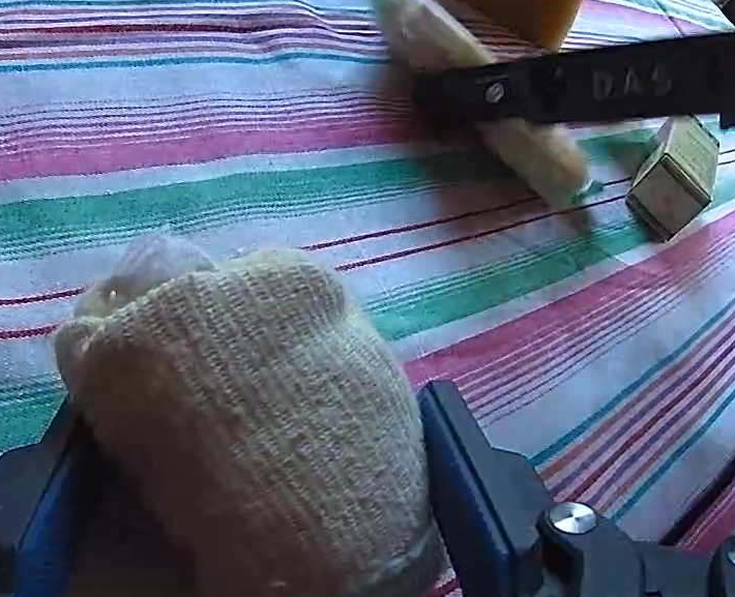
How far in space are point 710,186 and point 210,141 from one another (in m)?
0.214

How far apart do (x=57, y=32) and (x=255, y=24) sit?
7.1cm

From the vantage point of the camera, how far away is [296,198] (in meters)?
0.173

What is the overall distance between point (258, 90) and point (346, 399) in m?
0.126

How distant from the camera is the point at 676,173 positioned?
24.4 cm

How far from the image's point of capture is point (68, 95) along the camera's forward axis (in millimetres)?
150

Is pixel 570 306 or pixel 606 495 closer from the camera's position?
pixel 606 495

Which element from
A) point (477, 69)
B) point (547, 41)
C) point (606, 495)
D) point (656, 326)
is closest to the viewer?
point (606, 495)

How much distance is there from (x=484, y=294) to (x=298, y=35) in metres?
0.109

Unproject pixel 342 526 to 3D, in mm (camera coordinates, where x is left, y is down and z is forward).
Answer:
(3, 34, 89)

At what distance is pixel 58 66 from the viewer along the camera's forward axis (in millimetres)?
153

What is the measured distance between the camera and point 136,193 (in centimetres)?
14.7

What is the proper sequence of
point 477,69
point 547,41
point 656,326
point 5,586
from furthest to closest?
1. point 547,41
2. point 656,326
3. point 477,69
4. point 5,586

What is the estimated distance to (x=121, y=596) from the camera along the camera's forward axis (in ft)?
0.340

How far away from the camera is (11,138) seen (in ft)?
0.444

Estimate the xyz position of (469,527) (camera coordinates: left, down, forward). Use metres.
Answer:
(-0.015, 0.032, 0.084)

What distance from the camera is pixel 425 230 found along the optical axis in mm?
192

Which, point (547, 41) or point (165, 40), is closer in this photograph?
point (165, 40)

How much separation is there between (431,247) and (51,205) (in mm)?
108

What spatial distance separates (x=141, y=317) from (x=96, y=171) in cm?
7.6

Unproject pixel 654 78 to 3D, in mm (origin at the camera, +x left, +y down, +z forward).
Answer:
(-73, -51, 138)

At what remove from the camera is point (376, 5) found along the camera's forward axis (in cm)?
22.4

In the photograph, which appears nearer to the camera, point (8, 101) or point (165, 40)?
point (8, 101)
